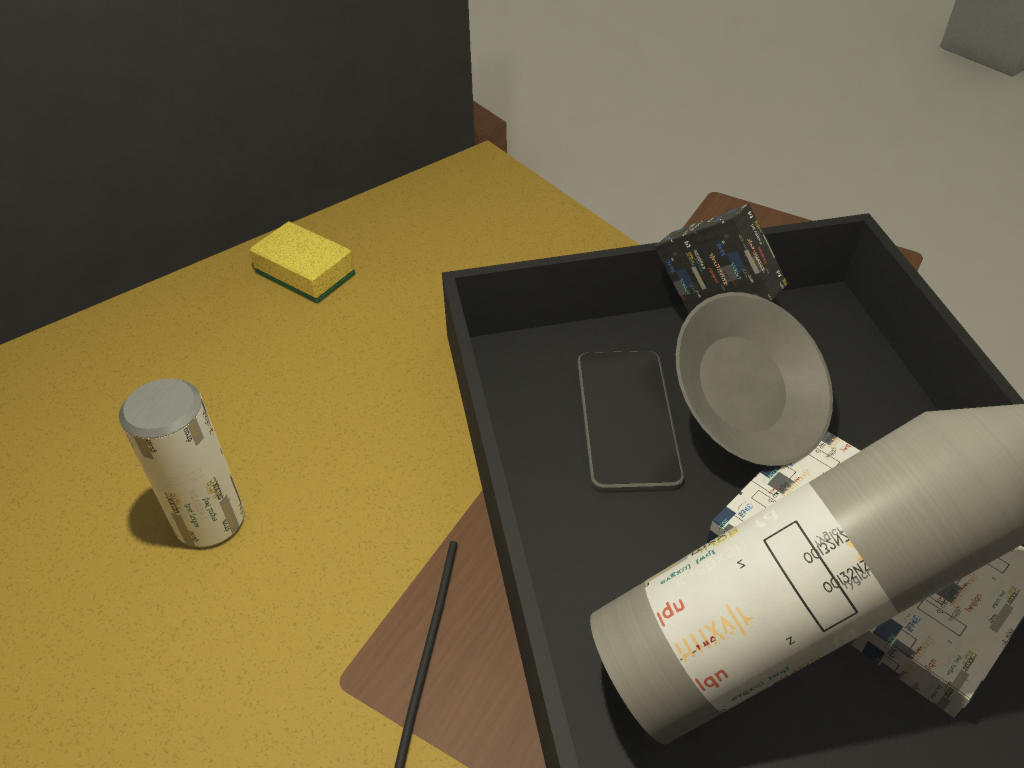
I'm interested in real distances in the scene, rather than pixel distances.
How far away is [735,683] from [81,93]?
71.9cm

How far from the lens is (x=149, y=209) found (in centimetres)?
89.2

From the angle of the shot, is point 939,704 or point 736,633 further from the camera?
point 939,704

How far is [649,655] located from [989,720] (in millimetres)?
241

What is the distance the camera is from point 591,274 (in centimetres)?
79.8

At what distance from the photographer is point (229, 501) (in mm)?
656

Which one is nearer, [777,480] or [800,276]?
[777,480]

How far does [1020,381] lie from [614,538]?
5.358 ft

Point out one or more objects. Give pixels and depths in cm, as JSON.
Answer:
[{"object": "plate", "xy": [754, 378], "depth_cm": 71.5}, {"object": "box", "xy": [721, 258], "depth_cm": 73.2}]

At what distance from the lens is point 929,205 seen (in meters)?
2.388

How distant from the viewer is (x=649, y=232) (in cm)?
232.0

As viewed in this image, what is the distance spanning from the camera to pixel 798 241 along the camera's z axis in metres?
0.821

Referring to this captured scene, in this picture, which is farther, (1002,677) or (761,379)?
(761,379)

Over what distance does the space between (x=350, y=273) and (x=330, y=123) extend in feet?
0.637

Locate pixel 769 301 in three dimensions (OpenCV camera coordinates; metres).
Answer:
(0.209, -0.067, 0.725)

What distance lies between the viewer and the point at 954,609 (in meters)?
0.593

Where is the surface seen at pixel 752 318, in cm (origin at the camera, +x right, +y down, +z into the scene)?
(19.5, -5.3, 72.4)

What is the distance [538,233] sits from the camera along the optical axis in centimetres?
93.6
